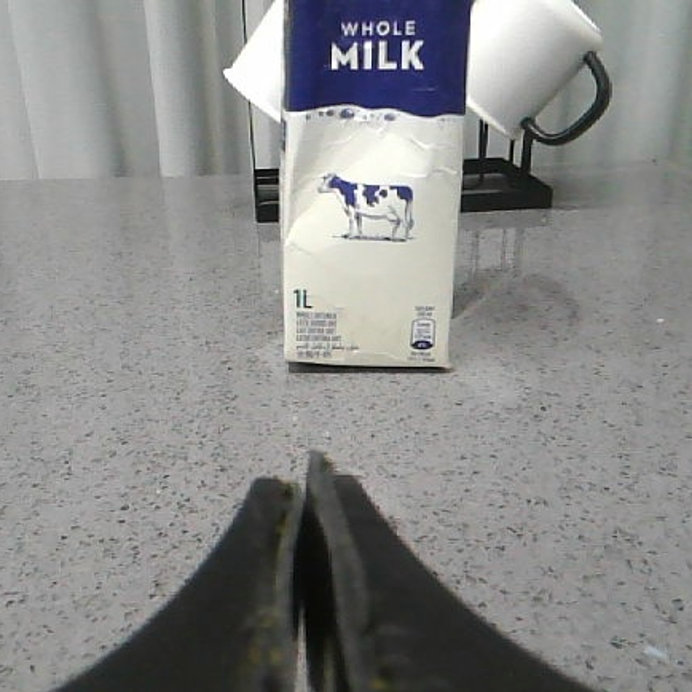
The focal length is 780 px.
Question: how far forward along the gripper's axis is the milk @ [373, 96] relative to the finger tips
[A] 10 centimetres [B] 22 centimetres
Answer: [B] 22 centimetres

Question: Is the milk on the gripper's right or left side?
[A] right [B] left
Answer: [A] right

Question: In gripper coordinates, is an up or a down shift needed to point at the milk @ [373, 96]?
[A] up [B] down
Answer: [A] up

